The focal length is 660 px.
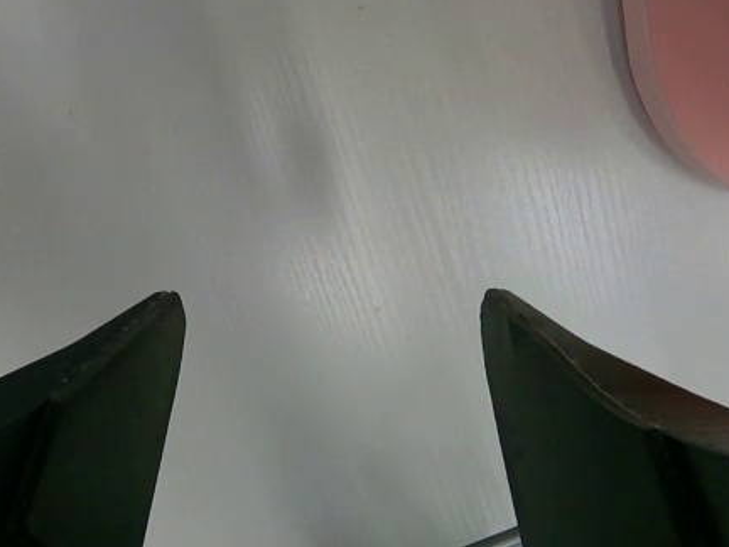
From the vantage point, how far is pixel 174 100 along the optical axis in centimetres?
26.6

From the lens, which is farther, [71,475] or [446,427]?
[446,427]

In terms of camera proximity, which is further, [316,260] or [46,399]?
[316,260]

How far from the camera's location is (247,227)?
285 millimetres

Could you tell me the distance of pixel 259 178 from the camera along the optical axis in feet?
0.921

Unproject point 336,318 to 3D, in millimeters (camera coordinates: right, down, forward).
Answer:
(-13, 20, 303)

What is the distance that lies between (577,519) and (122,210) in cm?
23.0

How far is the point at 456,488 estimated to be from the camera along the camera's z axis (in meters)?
0.338

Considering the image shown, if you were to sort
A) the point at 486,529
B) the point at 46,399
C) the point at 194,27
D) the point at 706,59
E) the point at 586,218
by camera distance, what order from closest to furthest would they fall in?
the point at 46,399
the point at 194,27
the point at 706,59
the point at 586,218
the point at 486,529

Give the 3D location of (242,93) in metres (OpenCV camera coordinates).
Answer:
(-0.052, -0.076, 0.270)

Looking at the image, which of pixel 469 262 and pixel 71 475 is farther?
pixel 469 262

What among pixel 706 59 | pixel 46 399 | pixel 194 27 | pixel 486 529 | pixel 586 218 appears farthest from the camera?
pixel 486 529

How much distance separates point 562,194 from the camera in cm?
31.0

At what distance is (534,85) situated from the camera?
0.964ft

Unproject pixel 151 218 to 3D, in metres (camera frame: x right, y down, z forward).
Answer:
(-0.091, -0.023, 0.276)

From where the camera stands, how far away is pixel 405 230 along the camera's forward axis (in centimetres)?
29.9

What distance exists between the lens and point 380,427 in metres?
0.322

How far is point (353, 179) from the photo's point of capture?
289 millimetres

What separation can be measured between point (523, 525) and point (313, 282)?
185 millimetres

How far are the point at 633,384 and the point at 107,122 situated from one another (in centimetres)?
23.5

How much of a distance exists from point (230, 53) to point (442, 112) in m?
0.095

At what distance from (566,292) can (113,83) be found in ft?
0.741

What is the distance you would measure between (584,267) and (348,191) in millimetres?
121
